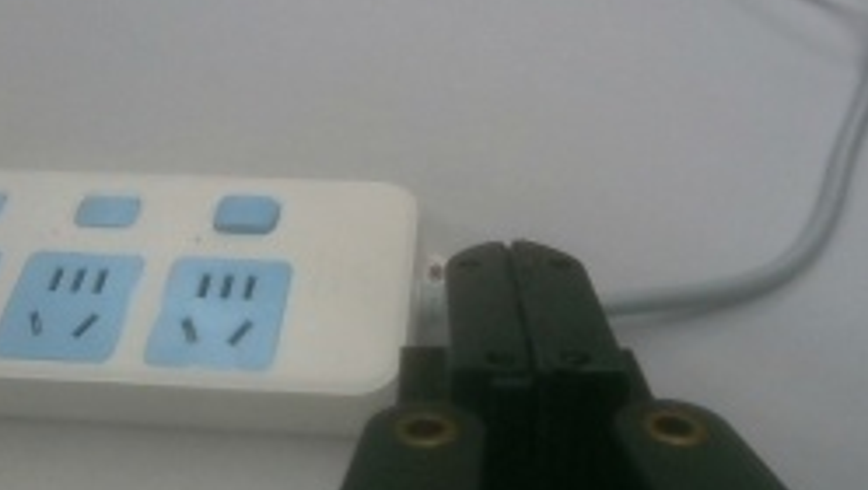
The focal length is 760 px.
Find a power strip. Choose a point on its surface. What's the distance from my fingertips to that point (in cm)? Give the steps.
Where the fingertips would meet: pixel (499, 296), depth: about 11.2 cm
Power strip: pixel (155, 299), depth: about 20.7 cm
Forward = object depth - fingertip depth = 20.7 - 11.2 = 9.5 cm
Right of the fingertips: about -8.6 cm
Down from the fingertips: about 0.6 cm
Distance = sqrt(forward^2 + right^2 + down^2) = sqrt(9.5^2 + (-8.6)^2 + 0.6^2) = 12.8 cm
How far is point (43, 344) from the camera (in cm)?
19.8
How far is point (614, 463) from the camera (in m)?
0.072
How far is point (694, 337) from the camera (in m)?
0.233
